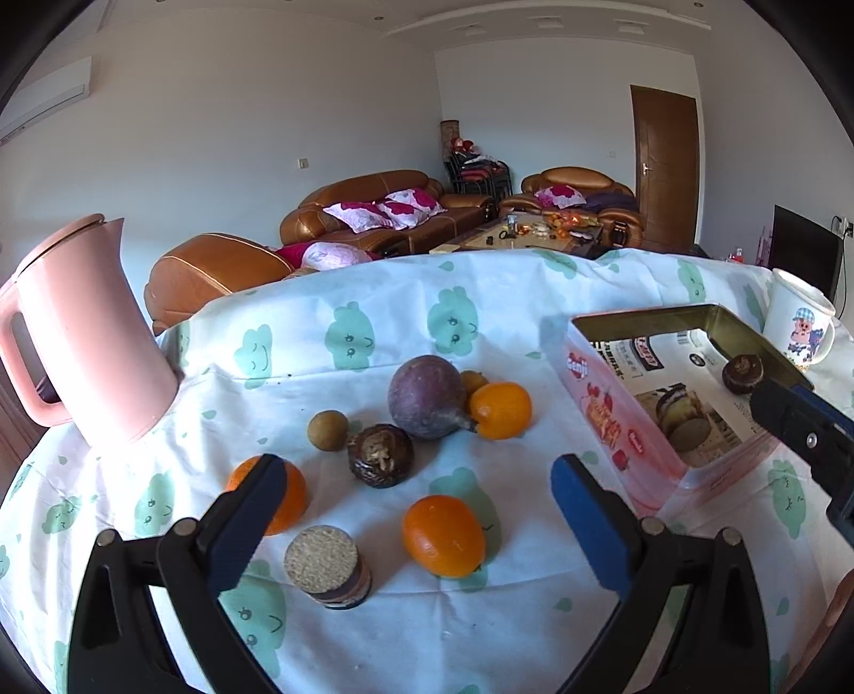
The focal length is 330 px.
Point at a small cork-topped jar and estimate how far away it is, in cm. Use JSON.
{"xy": [327, 567], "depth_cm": 11.3}
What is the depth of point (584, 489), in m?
0.08
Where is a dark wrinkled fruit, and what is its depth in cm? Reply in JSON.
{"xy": [380, 455], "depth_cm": 17.0}
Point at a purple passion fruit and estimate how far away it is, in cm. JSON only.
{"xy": [427, 395], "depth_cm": 17.9}
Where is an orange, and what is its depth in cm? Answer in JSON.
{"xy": [443, 535], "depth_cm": 12.2}
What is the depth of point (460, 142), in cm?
344.3
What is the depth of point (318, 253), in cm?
125.0
